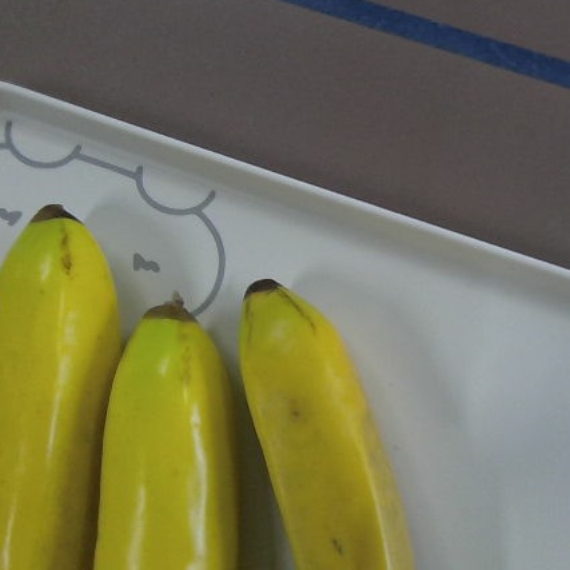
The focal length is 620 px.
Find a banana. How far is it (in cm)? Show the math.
Position in the image: (319, 442)
Edges: (260, 447), (370, 414)
Size in pixels = sqrt((370 - 260)^2 + (447 - 414)^2) = 115 px
Real size: about 3.4 cm
Depth = focal length * real size / size in pixels = 620 * 3.4 / 115 = 18.3 cm
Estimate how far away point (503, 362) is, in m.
0.212
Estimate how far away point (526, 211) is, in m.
0.220
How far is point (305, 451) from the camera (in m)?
0.181
